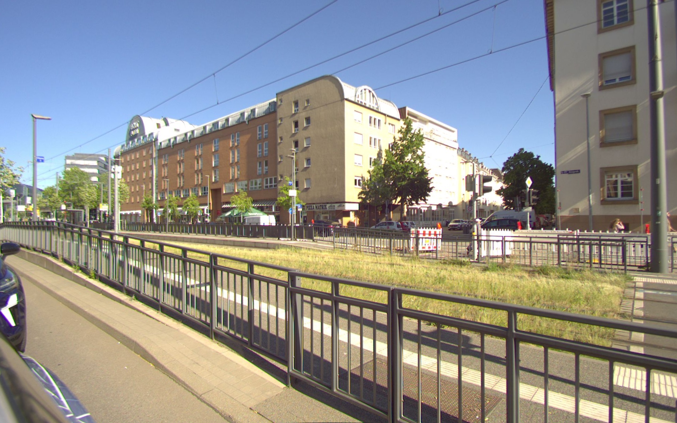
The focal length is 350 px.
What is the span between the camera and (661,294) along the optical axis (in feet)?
22.4

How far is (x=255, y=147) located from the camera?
56350 mm

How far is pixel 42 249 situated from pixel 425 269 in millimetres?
11365

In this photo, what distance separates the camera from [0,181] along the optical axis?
22.5m

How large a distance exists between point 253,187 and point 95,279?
50.8 m

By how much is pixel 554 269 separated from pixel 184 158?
73920 mm

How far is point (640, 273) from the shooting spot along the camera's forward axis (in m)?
9.27

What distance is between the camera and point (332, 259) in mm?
12913

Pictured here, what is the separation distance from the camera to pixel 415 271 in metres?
9.87

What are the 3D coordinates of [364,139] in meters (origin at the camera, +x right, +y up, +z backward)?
(4.10, 9.01, -46.08)

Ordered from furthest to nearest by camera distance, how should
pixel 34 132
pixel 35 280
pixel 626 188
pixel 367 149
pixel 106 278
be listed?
pixel 367 149
pixel 626 188
pixel 34 132
pixel 35 280
pixel 106 278

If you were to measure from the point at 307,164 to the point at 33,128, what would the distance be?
3643 cm

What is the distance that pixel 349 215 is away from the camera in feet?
150

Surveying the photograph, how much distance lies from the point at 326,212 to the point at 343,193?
16.3 feet

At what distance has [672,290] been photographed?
718cm

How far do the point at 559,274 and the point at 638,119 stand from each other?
15432mm

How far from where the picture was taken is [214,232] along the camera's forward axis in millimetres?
25160

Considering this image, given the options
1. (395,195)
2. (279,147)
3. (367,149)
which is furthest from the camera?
(279,147)

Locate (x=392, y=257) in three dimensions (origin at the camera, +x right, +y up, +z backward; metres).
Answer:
(2.13, -1.67, -12.72)

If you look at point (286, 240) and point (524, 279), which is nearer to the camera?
point (524, 279)

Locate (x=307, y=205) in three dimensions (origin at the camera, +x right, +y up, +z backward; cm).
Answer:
(-363, 62, -4906)

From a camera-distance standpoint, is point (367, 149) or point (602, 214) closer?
point (602, 214)

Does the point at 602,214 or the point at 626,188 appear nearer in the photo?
the point at 602,214
